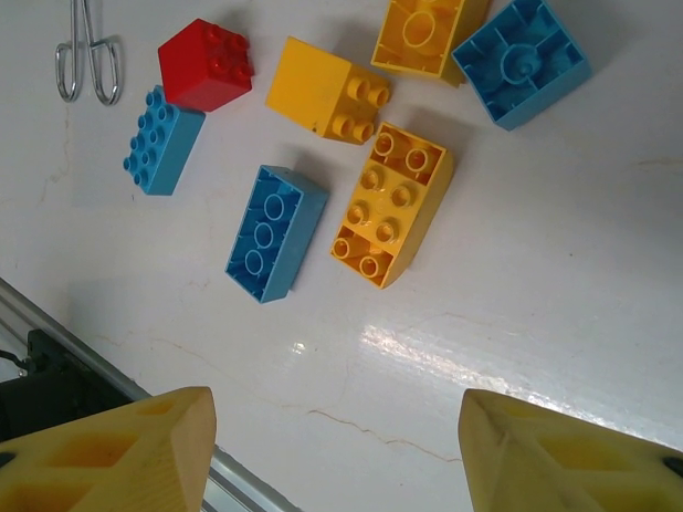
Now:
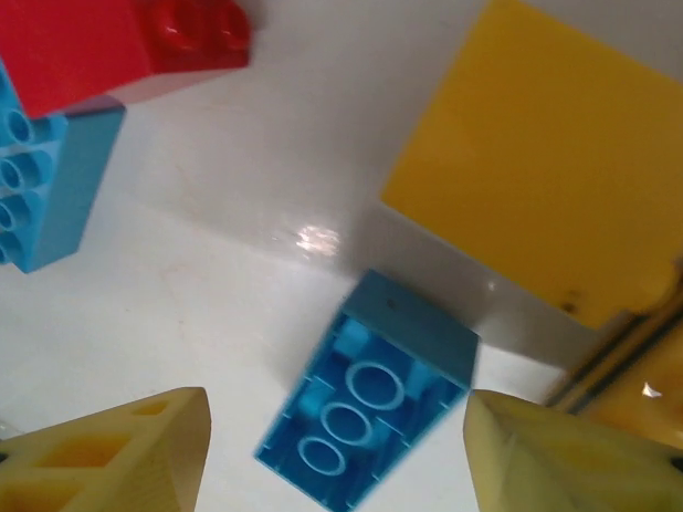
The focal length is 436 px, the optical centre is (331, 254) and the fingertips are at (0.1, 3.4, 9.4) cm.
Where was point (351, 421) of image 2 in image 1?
[266, 234]
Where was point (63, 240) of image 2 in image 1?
[166, 181]
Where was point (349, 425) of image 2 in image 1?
[265, 236]
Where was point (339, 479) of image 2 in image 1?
[260, 274]
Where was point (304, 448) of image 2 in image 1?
[247, 259]
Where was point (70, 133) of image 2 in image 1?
[180, 118]
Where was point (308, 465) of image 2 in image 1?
[248, 270]
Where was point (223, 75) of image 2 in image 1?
[241, 95]
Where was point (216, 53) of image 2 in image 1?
[234, 78]
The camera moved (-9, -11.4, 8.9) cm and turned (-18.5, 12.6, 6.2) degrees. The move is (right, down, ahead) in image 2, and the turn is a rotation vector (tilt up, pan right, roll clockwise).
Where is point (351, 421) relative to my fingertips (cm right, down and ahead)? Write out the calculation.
Same point in image 1: (266, 234)
Lens distortion: small
With the camera's turn undone = (266, 234) rotated by (18.5, -12.6, -6.2) degrees = (143, 93)
Disparity in y = 93 - 421 = -328 px
Pixels from centre = 93 - 254 = -161 px
Depth = (focal length * move down - pixels from centre * move ahead) / disparity = (436 * (-11.4) - (-161) * 8.9) / (-328) = (-4970.4 - (-1432.9)) / (-328) = -3537.5 / (-328) = 10.8 cm
Right of the camera = (x - centre x) * depth / focal length = (351 - 331) * 10.8 / 436 = 0.5 cm
Down from the camera = (y - centre y) * depth / focal length = (421 - 254) * 10.8 / 436 = 4.1 cm
Offset = (right, down, depth) - fingertips = (0.5, 4.1, 10.8) - (0.1, 3.4, 9.4) = (0.4, 0.7, 1.4) cm
Between the fingers? maybe
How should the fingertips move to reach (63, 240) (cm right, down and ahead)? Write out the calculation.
Same point in image 1: (166, 181)
Lens distortion: small
With the camera's turn undone = (166, 181) rotated by (18.5, -12.6, -6.2) degrees = (-3, 31)
Disparity in y = 31 - 240 = -209 px
Pixels from centre = 31 - 254 = -223 px
Depth = (focal length * move down - pixels from centre * move ahead) / disparity = (436 * (-11.4) - (-223) * 8.9) / (-209) = (-4970.4 - (-1984.7)) / (-209) = -2985.7 / (-209) = 14.3 cm
Right of the camera = (x - centre x) * depth / focal length = (63 - 331) * 14.3 / 436 = -8.8 cm
Down from the camera = (y - centre y) * depth / focal length = (240 - 254) * 14.3 / 436 = -0.5 cm
Offset = (right, down, depth) - fingertips = (-8.8, -0.5, 14.3) - (0.1, 3.4, 9.4) = (-8.9, -3.9, 4.9) cm
Between the fingers? no
